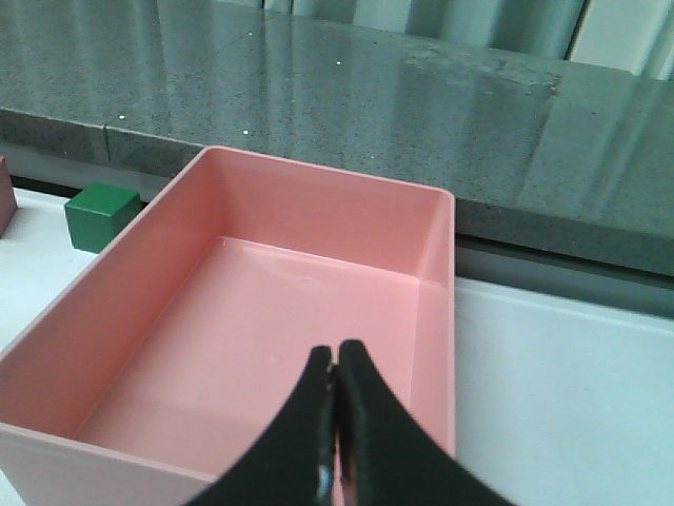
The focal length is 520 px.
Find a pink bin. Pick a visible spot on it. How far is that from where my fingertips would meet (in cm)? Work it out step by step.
Where the fingertips would meet: at (346, 383), depth ≈ 11.7 cm
Pink bin: at (160, 364), depth ≈ 40.1 cm
Ahead = object depth - fingertip depth = 40.1 - 11.7 = 28.4 cm
Right of the fingertips ≈ -13.6 cm
Down from the fingertips ≈ 6.3 cm
Total distance = √(ahead² + right² + down²) = √(28.4² + (-13.6)² + 6.3²) = 32.1 cm
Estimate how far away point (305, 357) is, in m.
0.425
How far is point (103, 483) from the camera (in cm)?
25.5
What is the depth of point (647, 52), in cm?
96.2
